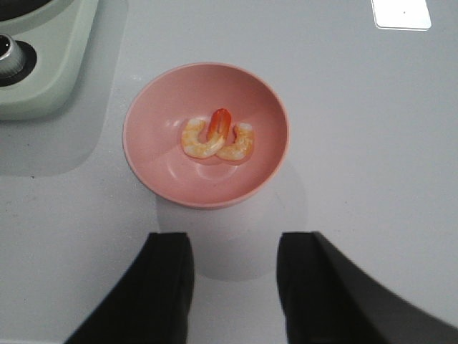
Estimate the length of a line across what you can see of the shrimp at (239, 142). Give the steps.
True size ≈ 3.9 cm
Endpoints: (228, 160), (251, 126)
Apparent size = √((251 − 228)² + (160 − 126)²) = 41 px
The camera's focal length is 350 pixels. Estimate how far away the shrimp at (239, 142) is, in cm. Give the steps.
Distance from the camera = focal length × true size ÷ apparent size = 350 × 3.9 ÷ 41 = 33.3 cm
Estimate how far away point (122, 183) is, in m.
0.330
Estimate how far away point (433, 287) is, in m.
0.291
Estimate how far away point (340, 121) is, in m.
0.361
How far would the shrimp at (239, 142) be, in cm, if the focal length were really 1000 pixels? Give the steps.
Distance from the camera = focal length × true size ÷ apparent size = 1000 × 3.9 ÷ 41 = 95.1 cm
